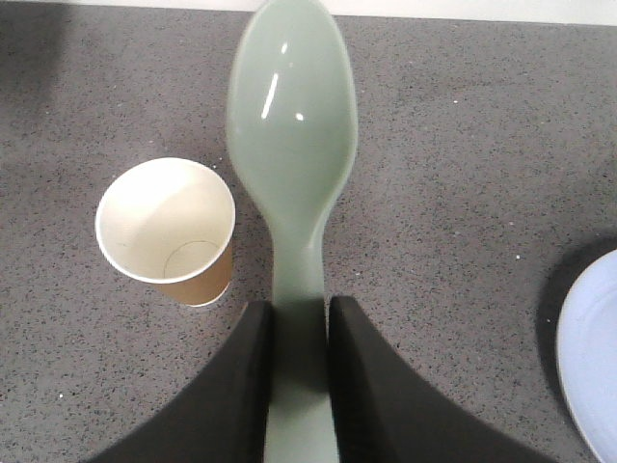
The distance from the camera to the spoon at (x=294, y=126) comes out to sixteen centimetres.
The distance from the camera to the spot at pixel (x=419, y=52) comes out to fifty-four centimetres.
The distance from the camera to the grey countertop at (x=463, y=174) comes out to forty-seven centimetres.
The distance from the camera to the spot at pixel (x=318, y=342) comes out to eleven centimetres.
